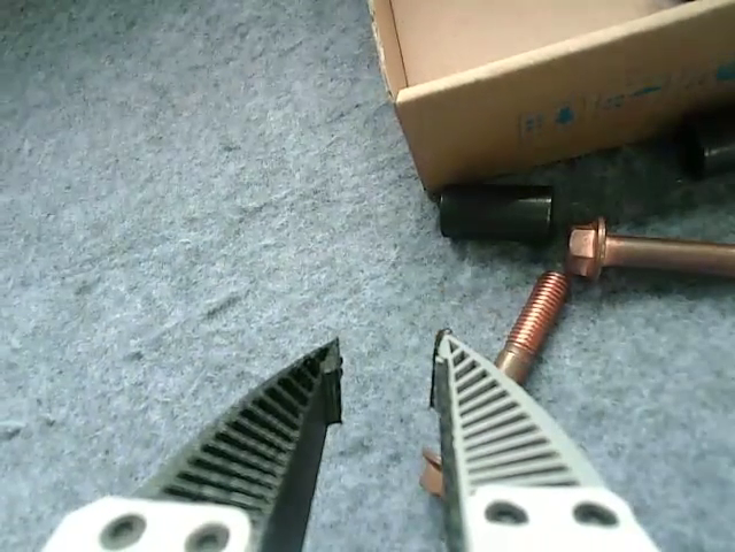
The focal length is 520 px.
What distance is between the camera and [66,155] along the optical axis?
0.250 m

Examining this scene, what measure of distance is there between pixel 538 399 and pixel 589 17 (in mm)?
139

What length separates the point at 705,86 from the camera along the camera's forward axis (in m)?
0.147

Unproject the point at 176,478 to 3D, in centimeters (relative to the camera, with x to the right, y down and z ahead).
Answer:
(-3.1, 3.2, 8.4)

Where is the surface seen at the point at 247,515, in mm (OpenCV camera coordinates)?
(-17, 34, 74)

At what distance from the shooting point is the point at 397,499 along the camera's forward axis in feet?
0.504

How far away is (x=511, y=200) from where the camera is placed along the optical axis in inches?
6.27

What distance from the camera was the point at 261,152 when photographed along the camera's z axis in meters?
0.216

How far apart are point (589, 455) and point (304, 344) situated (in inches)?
3.71

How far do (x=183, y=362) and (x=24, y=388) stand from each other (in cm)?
7.3

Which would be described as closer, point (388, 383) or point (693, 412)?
point (693, 412)

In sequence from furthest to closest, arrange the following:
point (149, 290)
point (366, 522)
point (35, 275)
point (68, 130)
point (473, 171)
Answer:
point (68, 130), point (35, 275), point (149, 290), point (473, 171), point (366, 522)

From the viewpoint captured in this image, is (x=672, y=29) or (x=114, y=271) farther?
(x=114, y=271)

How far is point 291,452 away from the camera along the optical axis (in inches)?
3.63

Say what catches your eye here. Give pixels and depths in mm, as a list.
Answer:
- box wall (552,98): 143 mm
- black sleeve (495,213): 160 mm
- loose copper bolt (531,329): 153 mm

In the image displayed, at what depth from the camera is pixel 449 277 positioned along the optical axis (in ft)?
0.567

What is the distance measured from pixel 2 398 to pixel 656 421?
237 millimetres

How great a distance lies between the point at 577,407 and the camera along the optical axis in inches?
5.84
